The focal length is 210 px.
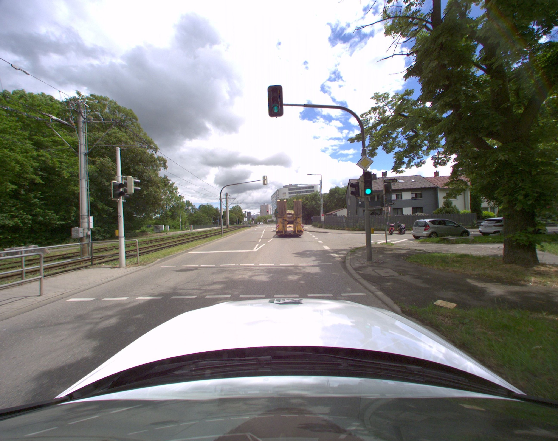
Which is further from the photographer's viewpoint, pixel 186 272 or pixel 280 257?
pixel 280 257

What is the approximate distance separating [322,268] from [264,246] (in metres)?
6.50

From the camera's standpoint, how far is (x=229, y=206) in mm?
49646

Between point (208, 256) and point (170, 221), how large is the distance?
4628cm

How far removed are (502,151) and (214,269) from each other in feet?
27.9

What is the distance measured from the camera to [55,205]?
19986mm

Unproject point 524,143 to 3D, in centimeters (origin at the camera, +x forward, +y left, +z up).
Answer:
(520, -602, 187)

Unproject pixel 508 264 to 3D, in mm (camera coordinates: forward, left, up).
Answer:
(5177, -5602, -1112)

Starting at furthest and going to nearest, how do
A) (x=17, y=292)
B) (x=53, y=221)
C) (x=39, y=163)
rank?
(x=53, y=221) → (x=39, y=163) → (x=17, y=292)

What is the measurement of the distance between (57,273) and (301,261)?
824 cm

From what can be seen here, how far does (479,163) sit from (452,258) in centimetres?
291

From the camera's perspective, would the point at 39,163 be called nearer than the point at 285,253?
No

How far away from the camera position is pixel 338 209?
49.7 metres

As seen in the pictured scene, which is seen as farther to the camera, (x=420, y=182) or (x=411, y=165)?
(x=420, y=182)

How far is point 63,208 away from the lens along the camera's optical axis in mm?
20082

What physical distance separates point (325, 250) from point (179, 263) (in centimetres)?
672

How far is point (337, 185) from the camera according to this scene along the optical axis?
53544 mm

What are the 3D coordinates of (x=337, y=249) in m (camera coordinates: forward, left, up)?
(10.79, -2.81, -1.56)

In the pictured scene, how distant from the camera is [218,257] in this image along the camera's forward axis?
8.82 meters

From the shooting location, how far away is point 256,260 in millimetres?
7909

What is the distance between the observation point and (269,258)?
856 cm

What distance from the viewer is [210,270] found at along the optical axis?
6.56 m

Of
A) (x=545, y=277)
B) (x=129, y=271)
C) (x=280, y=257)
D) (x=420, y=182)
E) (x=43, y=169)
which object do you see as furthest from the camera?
(x=420, y=182)
